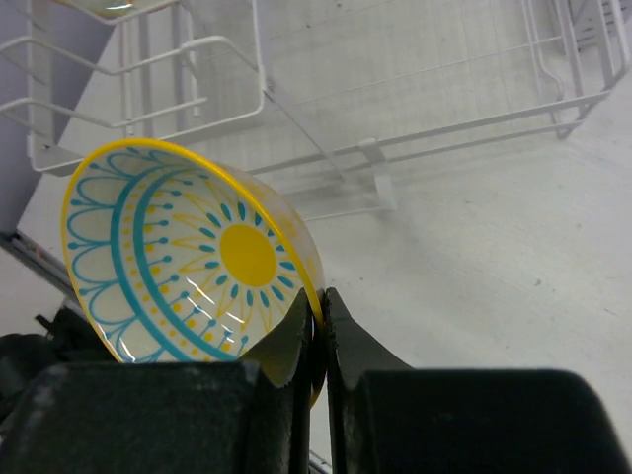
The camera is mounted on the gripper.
**Guess how far point <35, 346> is from the lens. In cm, please. Round it. Tell me briefly.**
Approximately 41 cm.

**From the camera, how far is point <16, 285>? In cm, please. Round it. Tell me briefly.**
Roughly 54 cm from the viewpoint.

**From where this photo was taken, how far away is point <43, 22>? In cm, please. Round it. Answer in a sentence.**
It's 24 cm away.

**Which is at a greater distance from the camera, point <329, 308> or point <589, 149>? Tell me briefly.**
Point <589, 149>, I'd say.

**In this image, is point <320, 192> over 30 cm away from the camera?**
Yes.

**Checking: how far is point <586, 251> from my camera right now? In cm, please. Round it. Tell me briefly.**
Estimated at 36 cm.

